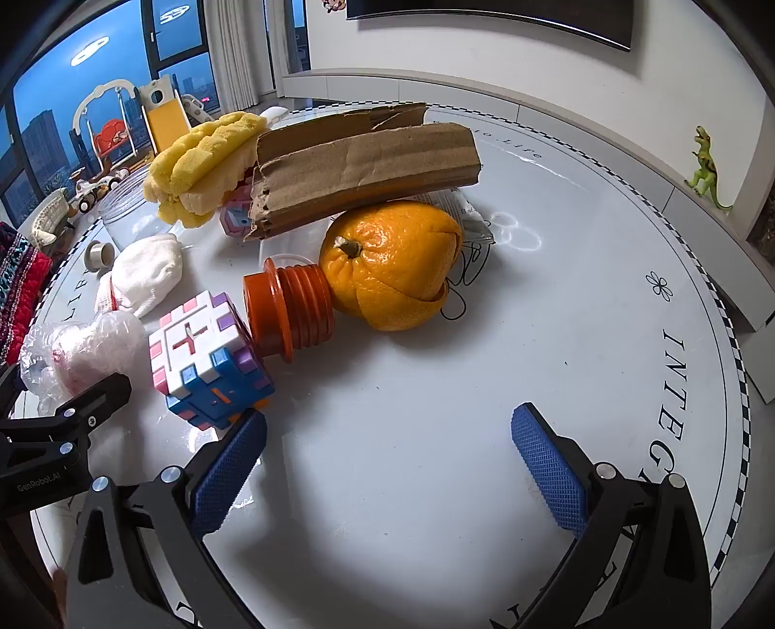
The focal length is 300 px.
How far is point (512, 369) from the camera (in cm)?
12.1
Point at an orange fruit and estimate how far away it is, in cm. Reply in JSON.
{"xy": [388, 256], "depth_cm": 10.1}
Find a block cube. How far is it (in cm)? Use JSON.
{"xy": [206, 366], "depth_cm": 8.2}
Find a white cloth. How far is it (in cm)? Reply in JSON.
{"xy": [149, 267], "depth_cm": 13.6}
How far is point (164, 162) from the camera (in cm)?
10.6
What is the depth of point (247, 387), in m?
0.096
